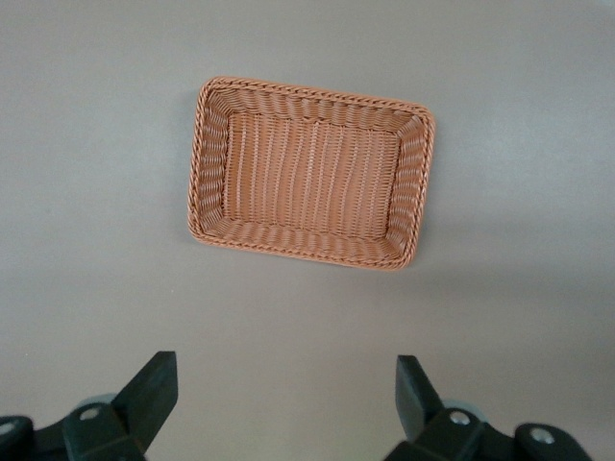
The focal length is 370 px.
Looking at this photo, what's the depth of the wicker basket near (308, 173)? 0.601 m
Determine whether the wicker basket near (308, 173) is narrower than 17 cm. no
